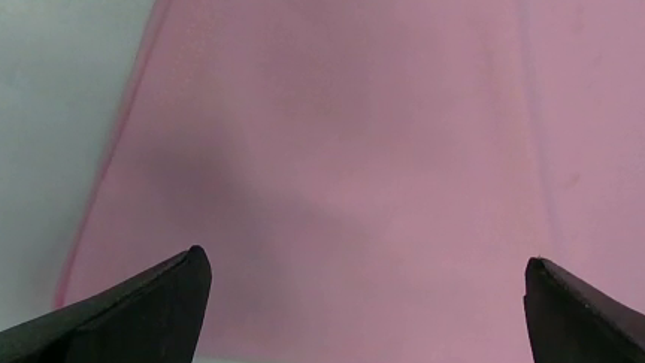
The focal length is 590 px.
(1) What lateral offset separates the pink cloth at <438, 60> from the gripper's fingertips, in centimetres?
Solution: right 3.0cm
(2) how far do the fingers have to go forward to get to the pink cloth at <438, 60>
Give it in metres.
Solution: 0.172m
